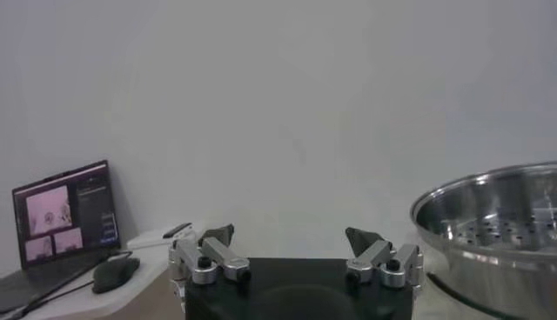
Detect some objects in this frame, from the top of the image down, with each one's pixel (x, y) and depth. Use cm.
1. black laptop: [66, 222], 81.4 cm
2. stainless steel steamer pot: [495, 230], 42.0 cm
3. black computer mouse: [110, 275], 49.9 cm

